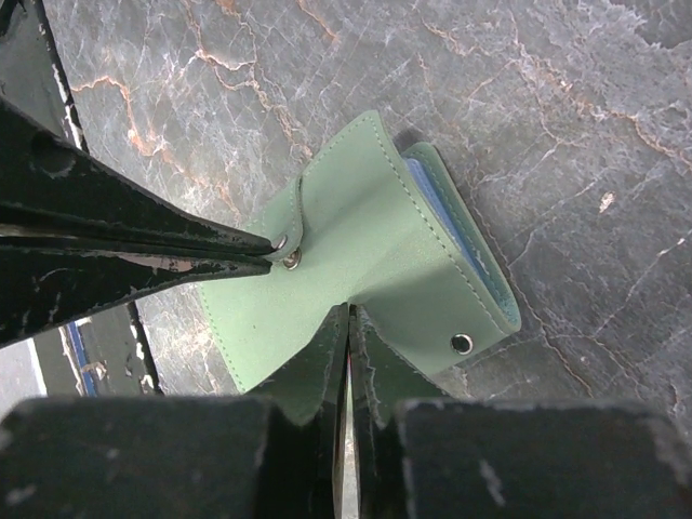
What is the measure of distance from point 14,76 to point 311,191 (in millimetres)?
305

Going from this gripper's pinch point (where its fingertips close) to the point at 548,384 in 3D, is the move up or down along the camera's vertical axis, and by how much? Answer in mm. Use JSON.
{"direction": "down", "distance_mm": 20}

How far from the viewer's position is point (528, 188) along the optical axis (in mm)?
139

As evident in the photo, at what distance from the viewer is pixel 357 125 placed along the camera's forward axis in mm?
145

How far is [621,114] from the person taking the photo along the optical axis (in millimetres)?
125

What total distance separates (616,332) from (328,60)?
0.137m

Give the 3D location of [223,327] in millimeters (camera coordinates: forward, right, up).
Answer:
(182, -48, -26)

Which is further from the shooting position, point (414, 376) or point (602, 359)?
point (602, 359)

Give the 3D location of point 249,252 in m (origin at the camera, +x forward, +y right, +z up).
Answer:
(0.146, -0.030, 0.002)

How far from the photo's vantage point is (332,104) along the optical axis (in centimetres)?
17.9

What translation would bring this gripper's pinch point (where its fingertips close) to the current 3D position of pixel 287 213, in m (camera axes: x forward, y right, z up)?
(0.012, -0.021, 0.033)

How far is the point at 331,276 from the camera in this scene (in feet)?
0.495

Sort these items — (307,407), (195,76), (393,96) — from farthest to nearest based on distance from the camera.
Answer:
1. (195,76)
2. (393,96)
3. (307,407)

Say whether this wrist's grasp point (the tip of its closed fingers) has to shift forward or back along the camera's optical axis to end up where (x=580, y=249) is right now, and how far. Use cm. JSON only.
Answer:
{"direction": "back", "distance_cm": 1.8}

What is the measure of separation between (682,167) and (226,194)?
0.171 meters

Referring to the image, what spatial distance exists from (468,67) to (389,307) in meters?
0.081

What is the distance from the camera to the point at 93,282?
9.8 cm

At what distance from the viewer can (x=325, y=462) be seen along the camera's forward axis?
5.3 centimetres

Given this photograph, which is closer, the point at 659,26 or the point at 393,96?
the point at 659,26

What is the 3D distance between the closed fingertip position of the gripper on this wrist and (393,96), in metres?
0.078

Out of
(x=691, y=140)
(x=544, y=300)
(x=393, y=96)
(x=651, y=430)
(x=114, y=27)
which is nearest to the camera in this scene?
(x=651, y=430)

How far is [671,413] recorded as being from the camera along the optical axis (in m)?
0.120

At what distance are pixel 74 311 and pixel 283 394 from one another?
4.8 centimetres

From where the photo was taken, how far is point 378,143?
140 mm

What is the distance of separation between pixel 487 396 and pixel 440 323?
34 mm

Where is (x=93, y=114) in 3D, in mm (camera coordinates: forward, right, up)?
(278, -150, 86)

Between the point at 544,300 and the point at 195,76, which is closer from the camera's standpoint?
the point at 544,300
